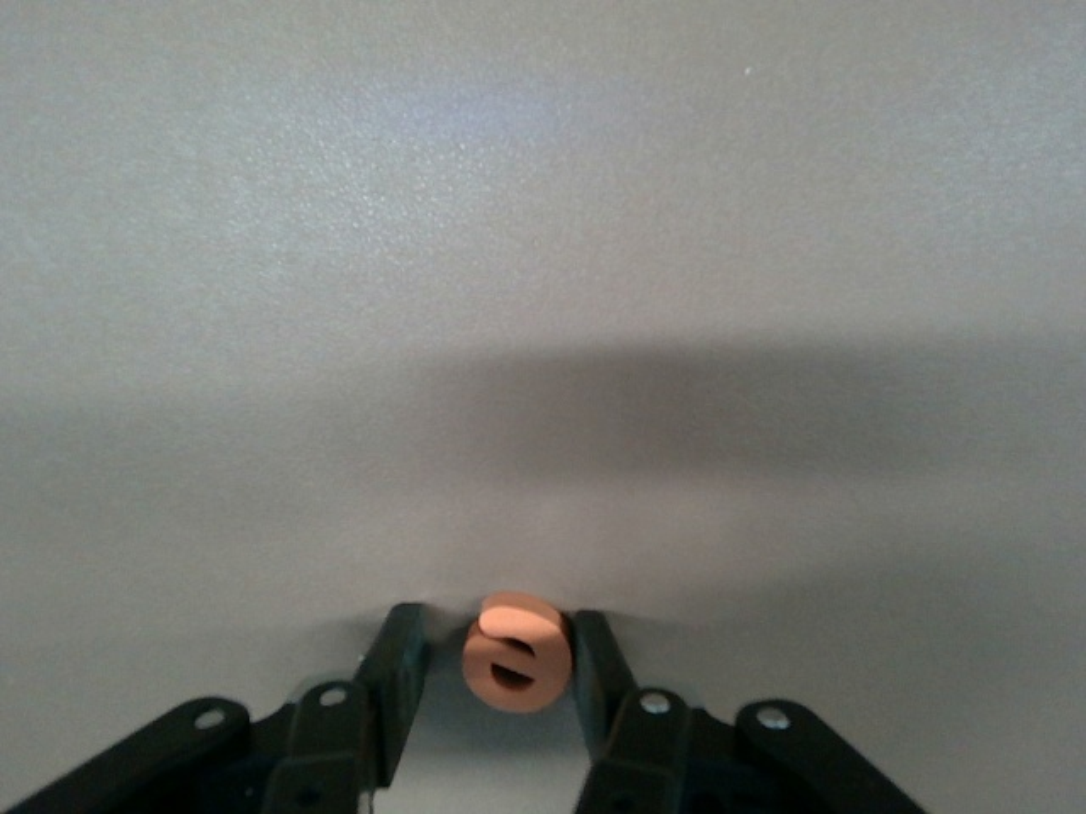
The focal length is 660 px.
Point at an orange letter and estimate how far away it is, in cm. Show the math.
Location: (518, 660)
Edges: (517, 594), (517, 711)
Apparent span = 711 - 594 = 117 px
Actual span ≈ 2.7 cm
Depth = focal length * actual span / apparent span = 660 * 2.7 / 117 = 15.2 cm
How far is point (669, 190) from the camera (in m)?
0.14
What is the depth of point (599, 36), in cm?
13.3
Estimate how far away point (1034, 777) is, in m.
0.15
